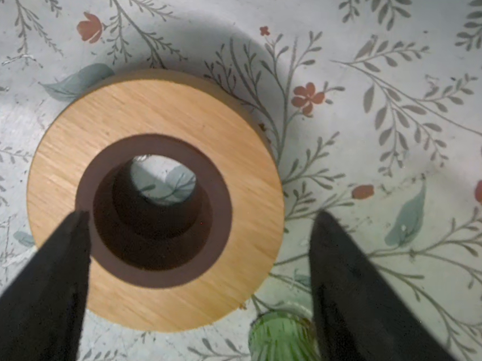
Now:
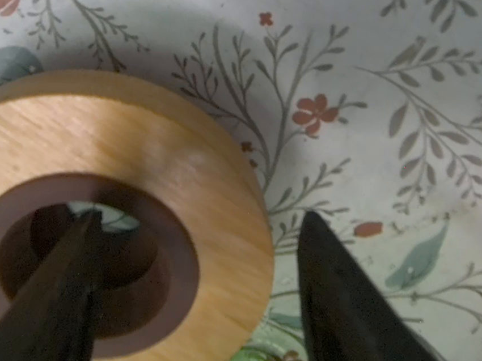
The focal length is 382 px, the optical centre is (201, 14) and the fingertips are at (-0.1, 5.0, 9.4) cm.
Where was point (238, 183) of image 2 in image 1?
[256, 139]
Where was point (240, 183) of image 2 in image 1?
[257, 139]
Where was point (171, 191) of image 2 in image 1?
[209, 144]
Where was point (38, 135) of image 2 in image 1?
[121, 108]
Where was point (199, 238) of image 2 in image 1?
[231, 180]
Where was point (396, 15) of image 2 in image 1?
[353, 20]
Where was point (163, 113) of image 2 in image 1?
[201, 89]
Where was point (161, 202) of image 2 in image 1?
[203, 153]
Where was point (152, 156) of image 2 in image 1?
[195, 119]
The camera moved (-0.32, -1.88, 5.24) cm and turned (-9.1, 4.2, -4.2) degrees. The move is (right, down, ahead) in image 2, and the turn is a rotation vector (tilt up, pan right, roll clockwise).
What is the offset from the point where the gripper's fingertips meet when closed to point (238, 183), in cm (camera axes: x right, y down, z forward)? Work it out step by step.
Same point in image 1: (256, 139)
Lens distortion: small
Corrected for the turn = (256, 139) rotated by (9.1, -4.2, 4.2) degrees = (219, 77)
Disparity in y = 77 − 183 = -106 px
Pixels from centre = 77 − 14 = 63 px
Depth = (focal length × move down − pixels from centre × move ahead) ÷ disparity = (382 × (-1.88) − 63 × 5.24) ÷ (-106) = (-718.16 − 330.12) ÷ (-106) = -1048.28 ÷ (-106) = 9.9 cm
Right of the camera ≈ 1.0 cm
Down from the camera ≈ 4.1 cm
From the fingertips = (right, down, depth) − fingertips = (1.0, 4.1, 9.9) − (-0.1, 5.0, 9.4) = (1.1, -0.9, 0.5) cm
Would closing now pinch that exact spot? maybe
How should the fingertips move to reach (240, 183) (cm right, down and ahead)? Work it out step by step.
Same point in image 1: (257, 139)
Lens distortion: small
Corrected for the turn = (257, 139) rotated by (9.1, -4.2, 4.2) degrees = (220, 77)
Disparity in y = 77 − 183 = -106 px
Pixels from centre = 77 − 14 = 63 px
Depth = (focal length × move down − pixels from centre × move ahead) ÷ disparity = (382 × (-1.88) − 63 × 5.24) ÷ (-106) = (-718.16 − 330.12) ÷ (-106) = -1048.28 ÷ (-106) = 9.9 cm
Right of the camera ≈ 1.0 cm
Down from the camera ≈ 4.1 cm
From the fingertips = (right, down, depth) − fingertips = (1.0, 4.1, 9.9) − (-0.1, 5.0, 9.4) = (1.1, -0.9, 0.5) cm
Would closing now pinch that exact spot? maybe
